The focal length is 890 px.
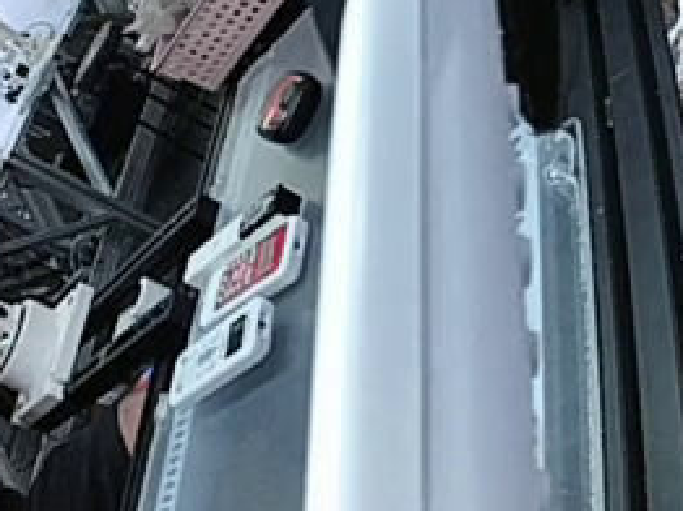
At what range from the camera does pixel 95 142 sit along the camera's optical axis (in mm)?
3715

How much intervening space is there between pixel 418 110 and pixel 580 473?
0.30m

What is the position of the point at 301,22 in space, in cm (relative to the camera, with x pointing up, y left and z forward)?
(23.7, 4.3, 89.1)

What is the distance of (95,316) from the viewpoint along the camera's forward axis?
3.301 feet

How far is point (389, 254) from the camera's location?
0.225ft

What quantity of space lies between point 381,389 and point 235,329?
585 mm

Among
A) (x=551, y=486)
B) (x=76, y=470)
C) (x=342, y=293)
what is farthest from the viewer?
(x=76, y=470)

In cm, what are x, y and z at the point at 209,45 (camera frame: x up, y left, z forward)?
(23.8, 15.4, 100.3)

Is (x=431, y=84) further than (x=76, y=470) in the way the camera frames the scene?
No

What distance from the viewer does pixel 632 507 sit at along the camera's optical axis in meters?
0.32

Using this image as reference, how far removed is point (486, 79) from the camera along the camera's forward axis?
79 mm

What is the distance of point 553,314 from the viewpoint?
0.39 m

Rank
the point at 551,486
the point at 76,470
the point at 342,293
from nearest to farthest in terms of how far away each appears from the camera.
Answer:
1. the point at 342,293
2. the point at 551,486
3. the point at 76,470

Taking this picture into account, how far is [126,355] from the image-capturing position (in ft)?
2.82

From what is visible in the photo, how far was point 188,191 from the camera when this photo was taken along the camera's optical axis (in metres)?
3.74

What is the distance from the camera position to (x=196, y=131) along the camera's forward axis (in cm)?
370.6

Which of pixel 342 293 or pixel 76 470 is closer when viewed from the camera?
pixel 342 293

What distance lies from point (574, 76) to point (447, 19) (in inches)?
15.78

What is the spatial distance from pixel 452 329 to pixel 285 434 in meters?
0.51

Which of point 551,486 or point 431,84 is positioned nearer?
point 431,84

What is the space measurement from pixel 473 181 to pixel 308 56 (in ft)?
2.54

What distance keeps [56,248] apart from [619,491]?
342.8cm

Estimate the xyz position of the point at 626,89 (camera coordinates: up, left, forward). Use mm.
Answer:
(79, -139, 414)
